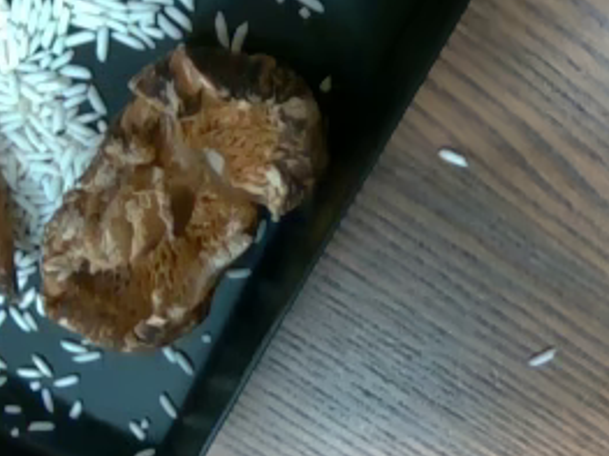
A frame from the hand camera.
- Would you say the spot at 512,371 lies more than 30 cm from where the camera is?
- No.
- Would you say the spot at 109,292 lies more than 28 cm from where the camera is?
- No.
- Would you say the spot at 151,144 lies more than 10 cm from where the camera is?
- Yes.
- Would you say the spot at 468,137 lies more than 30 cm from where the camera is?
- No.
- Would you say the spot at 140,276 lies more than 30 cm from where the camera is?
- No.
